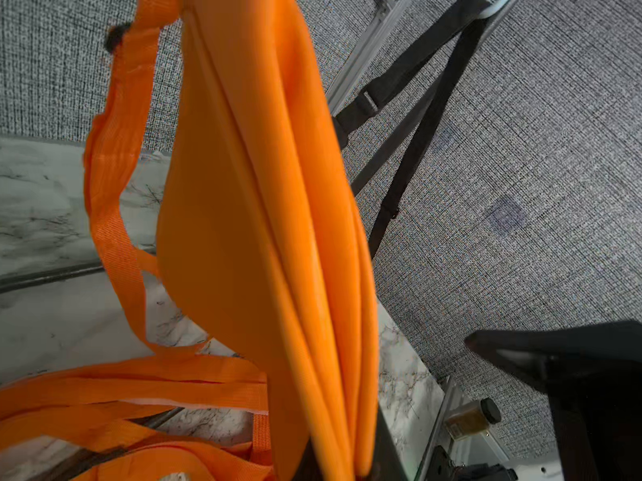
Prompt: closer one? the point at (42, 450) / the point at (631, 157)
Return JSON.
Response: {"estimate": "point at (42, 450)"}

Prompt: Check if the point at (608, 268) is closer to camera than the point at (208, 384). Return JSON.
Response: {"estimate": false}

Prompt: how far behind the point at (356, 280), depth-wise, is the point at (508, 318) in cm? Return JSON.
Response: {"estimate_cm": 49.9}

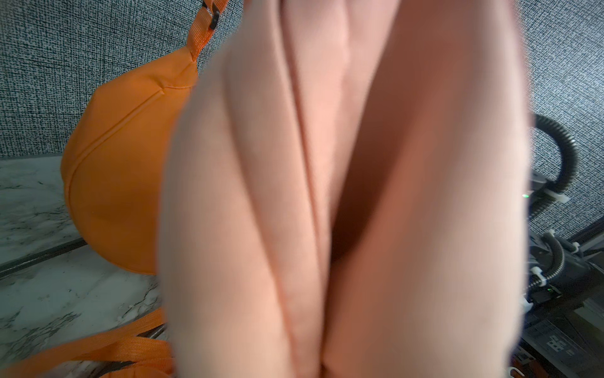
Prompt: closer one? the point at (152, 286) / the point at (141, 119)
Return JSON.
Response: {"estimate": "point at (141, 119)"}

Prompt: Check if the point at (556, 152) is closer to camera than the point at (99, 177). Return JSON.
Response: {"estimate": false}

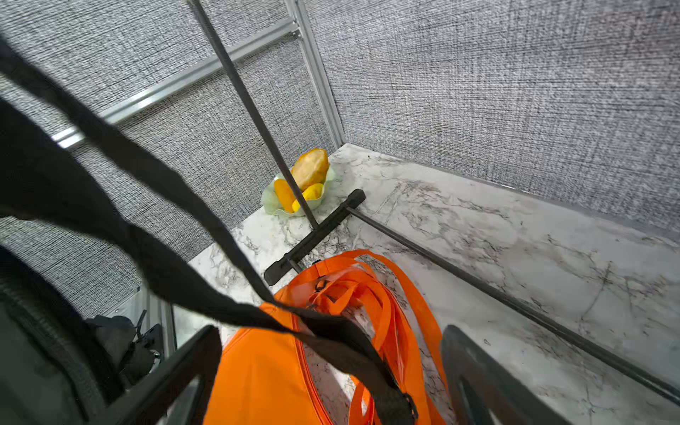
Prompt: closer one? the point at (222, 409) / the point at (418, 291)
Return JSON.
Response: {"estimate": "point at (222, 409)"}

Prompt: Check if the point at (584, 146) is closer to camera than the point at (193, 387). Return JSON.
Response: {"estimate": false}

